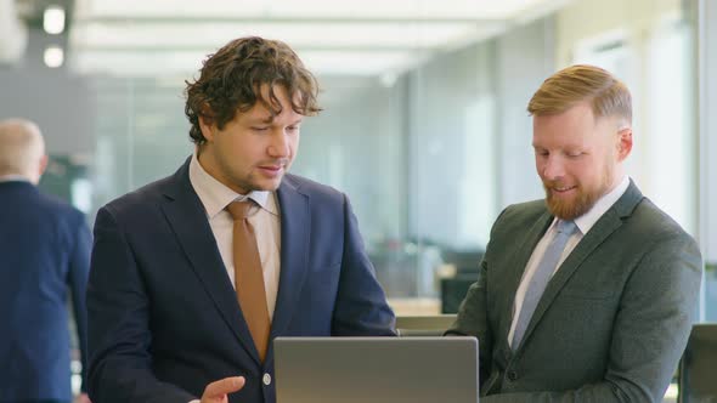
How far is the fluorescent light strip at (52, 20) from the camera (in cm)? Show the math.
Opposite edges: (54, 5), (54, 34)
Real size ≈ 19.6 cm
Size in the image = 34 − 5 = 29 px
Focal length ≈ 1170 px
Distance from the camera = focal length × real size ÷ size in the image = 1170 × 19.6 ÷ 29 = 790.8 cm
